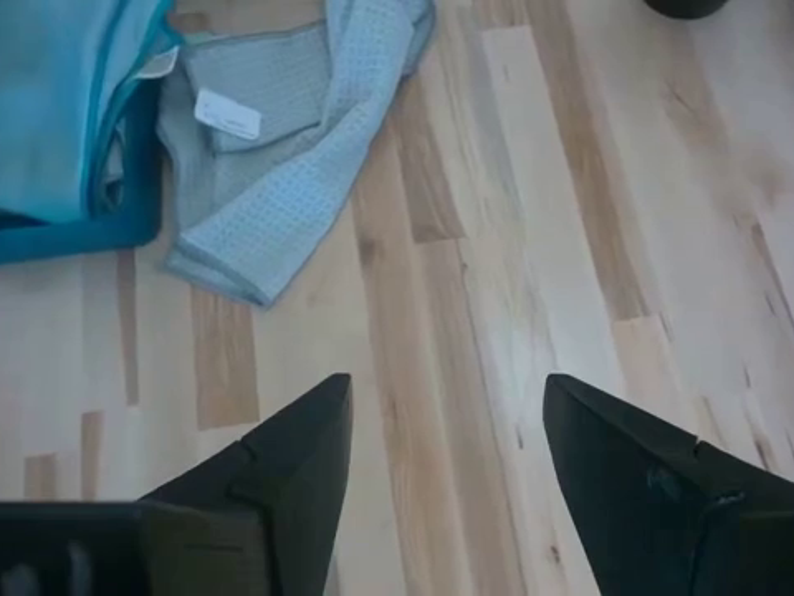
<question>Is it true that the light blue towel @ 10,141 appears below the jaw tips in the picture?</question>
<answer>No</answer>
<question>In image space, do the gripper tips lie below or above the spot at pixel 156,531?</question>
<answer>Above</answer>
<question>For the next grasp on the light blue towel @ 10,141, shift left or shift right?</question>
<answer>Left</answer>
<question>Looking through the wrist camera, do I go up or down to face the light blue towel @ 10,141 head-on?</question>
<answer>Up</answer>
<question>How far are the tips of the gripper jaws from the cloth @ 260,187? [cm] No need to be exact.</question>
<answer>Roughly 33 centimetres</answer>
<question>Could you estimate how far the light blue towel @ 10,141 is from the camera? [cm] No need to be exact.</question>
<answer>Roughly 39 centimetres</answer>
